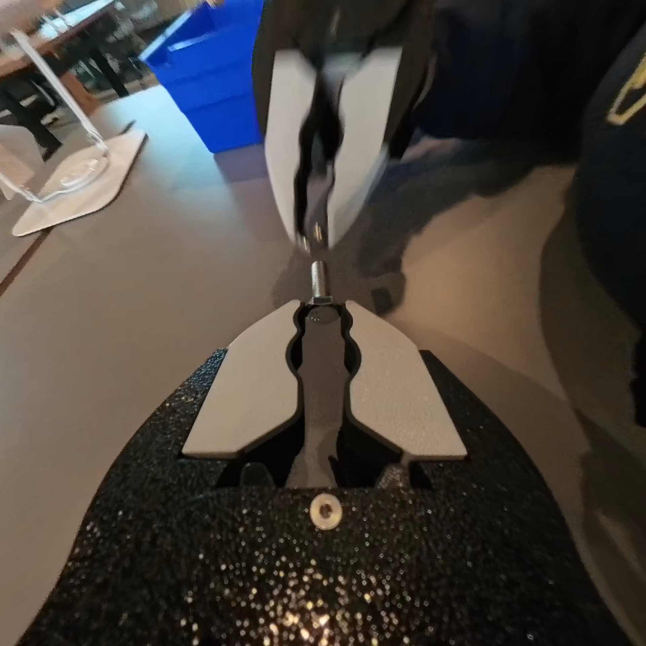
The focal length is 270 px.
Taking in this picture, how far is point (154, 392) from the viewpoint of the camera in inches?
7.57

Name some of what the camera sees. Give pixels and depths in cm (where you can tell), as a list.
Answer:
- bolt (319, 279): 14.3 cm
- blue bin (209, 80): 28.7 cm
- clear stand (84, 171)
- grey-brown table (140, 297): 25.0 cm

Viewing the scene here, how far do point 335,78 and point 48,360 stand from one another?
309 millimetres

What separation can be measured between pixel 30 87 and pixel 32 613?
3.21 meters

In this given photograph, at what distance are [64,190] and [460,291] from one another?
553 millimetres

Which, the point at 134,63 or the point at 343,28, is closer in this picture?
the point at 343,28

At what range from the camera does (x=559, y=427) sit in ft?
0.42

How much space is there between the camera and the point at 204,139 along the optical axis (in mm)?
347

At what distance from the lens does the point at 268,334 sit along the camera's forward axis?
10.2cm

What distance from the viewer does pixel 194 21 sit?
35.4 centimetres

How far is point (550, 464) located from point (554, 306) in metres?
0.09

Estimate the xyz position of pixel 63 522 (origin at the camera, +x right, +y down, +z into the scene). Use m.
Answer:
(-0.153, 0.118, 0.160)

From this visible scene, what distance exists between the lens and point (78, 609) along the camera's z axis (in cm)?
4.1

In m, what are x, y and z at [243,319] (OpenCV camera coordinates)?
(-0.061, -0.003, 0.208)

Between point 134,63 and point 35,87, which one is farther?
point 134,63

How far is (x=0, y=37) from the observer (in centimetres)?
31.0

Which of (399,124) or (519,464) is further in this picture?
(399,124)

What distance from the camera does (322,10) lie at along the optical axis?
13.3cm
